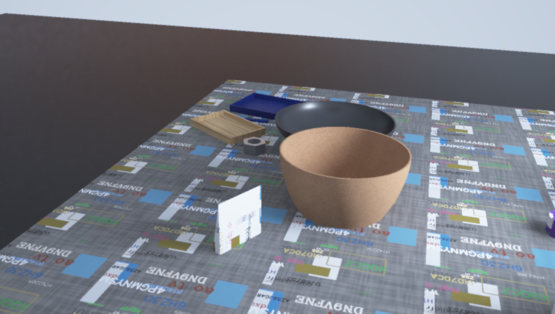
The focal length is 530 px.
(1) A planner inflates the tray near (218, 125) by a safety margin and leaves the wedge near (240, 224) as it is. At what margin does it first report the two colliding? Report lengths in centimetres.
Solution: 24.9
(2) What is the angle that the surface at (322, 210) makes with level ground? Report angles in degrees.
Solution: 69
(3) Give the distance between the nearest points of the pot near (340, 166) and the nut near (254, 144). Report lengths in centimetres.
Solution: 11.2
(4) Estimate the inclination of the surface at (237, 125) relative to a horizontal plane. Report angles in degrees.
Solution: 0
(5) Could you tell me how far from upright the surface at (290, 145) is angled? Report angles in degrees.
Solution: 6
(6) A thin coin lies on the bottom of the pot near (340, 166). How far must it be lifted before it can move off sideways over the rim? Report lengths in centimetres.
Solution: 7.2
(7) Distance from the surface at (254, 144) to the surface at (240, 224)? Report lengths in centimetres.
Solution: 24.1
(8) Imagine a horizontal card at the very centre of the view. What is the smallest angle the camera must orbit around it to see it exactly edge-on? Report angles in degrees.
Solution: 24
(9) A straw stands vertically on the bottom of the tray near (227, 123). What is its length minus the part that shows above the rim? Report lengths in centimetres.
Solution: 0.8
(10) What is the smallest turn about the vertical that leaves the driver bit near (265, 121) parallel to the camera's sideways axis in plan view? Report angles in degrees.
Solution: 14
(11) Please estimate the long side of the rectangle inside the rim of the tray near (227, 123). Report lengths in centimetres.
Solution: 10.7
